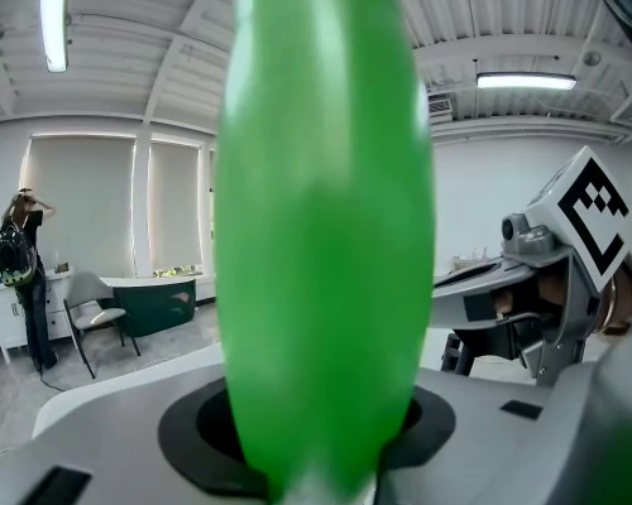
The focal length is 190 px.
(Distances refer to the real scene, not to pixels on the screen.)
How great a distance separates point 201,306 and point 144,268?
956 mm

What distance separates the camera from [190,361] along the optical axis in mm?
473

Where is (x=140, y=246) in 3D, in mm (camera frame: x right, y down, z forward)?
(-2217, -105, 1884)

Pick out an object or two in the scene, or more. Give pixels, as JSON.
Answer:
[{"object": "green cleaner bottle", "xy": [321, 235]}]

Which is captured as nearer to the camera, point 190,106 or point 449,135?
point 190,106

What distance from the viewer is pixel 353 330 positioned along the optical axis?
0.119ft

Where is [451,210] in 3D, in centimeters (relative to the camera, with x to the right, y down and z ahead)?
(201.7, -64.7, 251.7)

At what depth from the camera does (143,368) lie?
3.225 feet

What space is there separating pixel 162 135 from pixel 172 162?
0.42 m

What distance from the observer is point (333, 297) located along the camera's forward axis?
0.04m

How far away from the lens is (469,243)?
7.990ft

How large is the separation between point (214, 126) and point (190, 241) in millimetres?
1754

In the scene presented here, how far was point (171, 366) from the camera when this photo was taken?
429 mm

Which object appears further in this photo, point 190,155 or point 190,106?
point 190,155

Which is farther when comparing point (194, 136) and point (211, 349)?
point (194, 136)

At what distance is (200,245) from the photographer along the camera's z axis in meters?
2.62

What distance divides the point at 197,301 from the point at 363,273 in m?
3.05

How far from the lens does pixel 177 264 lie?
7.700 feet
